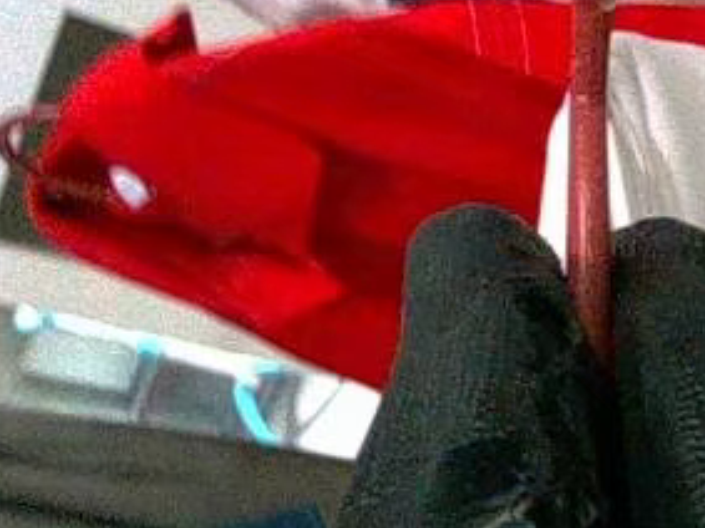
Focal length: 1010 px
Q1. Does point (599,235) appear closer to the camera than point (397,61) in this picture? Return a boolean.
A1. True

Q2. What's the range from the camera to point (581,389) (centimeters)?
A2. 6.9 cm.

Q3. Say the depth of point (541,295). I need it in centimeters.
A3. 7.5 cm.

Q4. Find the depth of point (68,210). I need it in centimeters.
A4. 47.9 cm.

